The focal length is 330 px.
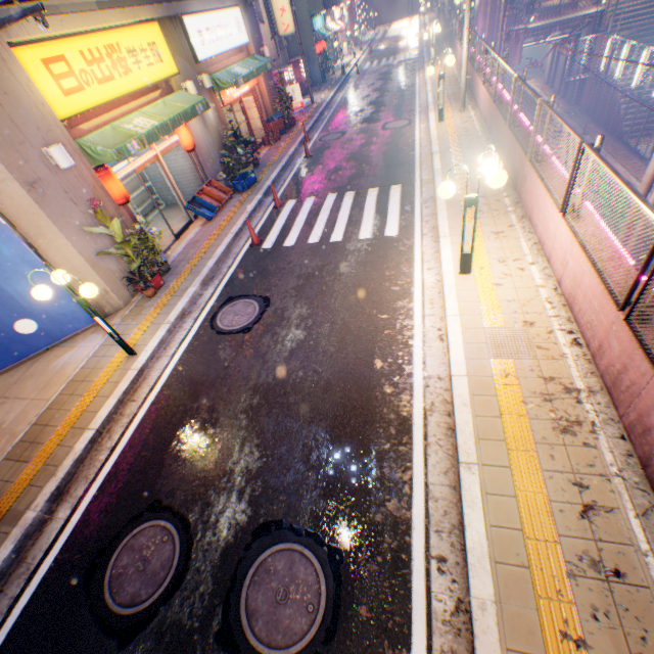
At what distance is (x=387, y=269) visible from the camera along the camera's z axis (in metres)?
7.86

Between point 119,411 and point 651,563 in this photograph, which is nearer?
point 651,563

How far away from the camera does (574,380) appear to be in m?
4.70

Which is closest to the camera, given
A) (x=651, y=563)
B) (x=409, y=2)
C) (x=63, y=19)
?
(x=651, y=563)

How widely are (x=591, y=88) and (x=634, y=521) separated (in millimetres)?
34809

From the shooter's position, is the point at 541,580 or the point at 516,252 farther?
the point at 516,252

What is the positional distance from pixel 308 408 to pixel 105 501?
11.5 ft

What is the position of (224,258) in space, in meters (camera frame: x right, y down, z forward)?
(-3.14, -2.11, 9.99)

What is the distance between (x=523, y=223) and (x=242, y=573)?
8.57 m

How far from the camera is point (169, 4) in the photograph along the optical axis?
10602mm

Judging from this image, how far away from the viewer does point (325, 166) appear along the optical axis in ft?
45.4

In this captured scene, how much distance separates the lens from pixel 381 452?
4.79 m

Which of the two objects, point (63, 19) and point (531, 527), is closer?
point (531, 527)

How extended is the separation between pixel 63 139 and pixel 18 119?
0.86m

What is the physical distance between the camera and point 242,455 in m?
5.25

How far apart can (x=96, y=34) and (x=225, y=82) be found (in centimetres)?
535

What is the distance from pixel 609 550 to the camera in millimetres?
3357

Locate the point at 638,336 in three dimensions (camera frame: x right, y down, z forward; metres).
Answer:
(3.56, 0.11, 3.74)

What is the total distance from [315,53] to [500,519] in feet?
108

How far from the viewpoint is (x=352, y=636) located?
348 centimetres

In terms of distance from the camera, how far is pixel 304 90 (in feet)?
83.8

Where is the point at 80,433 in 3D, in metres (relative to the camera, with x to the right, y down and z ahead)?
(-4.56, 1.97, 6.04)

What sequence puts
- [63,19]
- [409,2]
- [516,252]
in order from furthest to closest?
[409,2] → [63,19] → [516,252]
